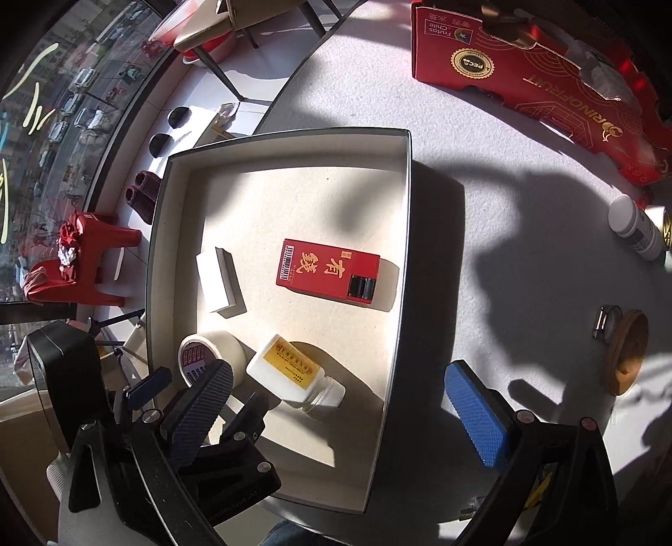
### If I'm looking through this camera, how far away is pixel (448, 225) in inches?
6.8 inches

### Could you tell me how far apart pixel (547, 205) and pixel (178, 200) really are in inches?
12.6 inches

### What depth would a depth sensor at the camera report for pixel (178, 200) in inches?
7.8 inches

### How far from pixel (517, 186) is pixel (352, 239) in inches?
5.5 inches

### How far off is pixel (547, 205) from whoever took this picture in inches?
6.0 inches

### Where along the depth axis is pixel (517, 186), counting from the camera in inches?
6.2 inches

